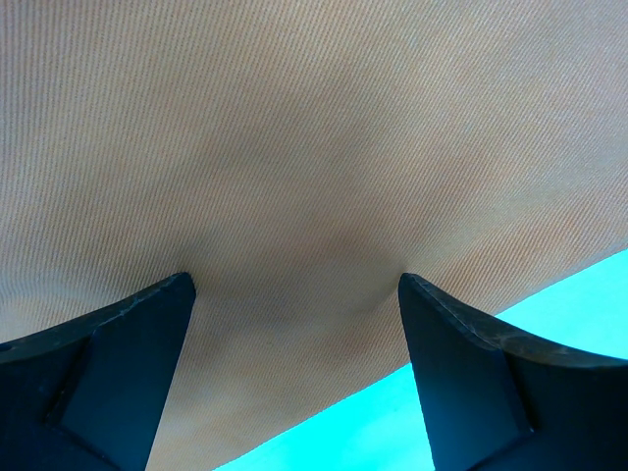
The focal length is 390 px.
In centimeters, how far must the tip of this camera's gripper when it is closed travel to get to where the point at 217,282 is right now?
3.0

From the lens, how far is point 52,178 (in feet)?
0.416

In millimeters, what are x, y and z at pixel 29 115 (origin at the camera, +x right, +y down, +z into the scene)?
(-85, -38, 117)

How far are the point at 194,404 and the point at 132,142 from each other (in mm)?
128

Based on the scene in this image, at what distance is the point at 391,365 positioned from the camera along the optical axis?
0.183 m

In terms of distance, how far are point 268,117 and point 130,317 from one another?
72mm

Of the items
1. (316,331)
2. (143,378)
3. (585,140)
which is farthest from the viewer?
(316,331)

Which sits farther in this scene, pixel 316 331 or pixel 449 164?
pixel 316 331

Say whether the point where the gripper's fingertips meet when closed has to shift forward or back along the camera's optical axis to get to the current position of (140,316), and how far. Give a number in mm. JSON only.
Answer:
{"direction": "back", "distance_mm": 40}

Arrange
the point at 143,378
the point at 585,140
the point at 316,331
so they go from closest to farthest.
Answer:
the point at 143,378 → the point at 585,140 → the point at 316,331

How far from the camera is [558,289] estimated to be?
168mm

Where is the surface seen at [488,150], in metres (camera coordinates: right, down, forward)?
(0.063, -0.031, 0.133)

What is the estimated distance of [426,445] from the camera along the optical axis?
217mm

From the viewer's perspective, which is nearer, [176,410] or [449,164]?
[449,164]

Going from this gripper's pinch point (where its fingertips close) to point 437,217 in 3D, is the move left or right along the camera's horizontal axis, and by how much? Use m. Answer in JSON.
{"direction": "right", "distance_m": 0.054}

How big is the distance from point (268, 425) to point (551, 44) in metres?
0.200

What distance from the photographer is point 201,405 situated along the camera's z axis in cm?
18.7

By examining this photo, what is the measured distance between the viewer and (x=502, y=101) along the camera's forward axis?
12.6cm

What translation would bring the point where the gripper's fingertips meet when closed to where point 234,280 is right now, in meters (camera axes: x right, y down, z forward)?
(-0.023, -0.001, 0.003)

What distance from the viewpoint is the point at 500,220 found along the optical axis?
14.8 cm

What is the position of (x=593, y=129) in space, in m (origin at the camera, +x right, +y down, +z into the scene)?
(0.099, -0.038, 0.132)

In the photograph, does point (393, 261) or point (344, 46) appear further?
point (393, 261)

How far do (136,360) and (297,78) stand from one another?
95 mm

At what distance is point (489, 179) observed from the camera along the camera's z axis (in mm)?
139

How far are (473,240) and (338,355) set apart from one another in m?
0.078

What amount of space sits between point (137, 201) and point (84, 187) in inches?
0.69

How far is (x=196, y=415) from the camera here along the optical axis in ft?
0.624
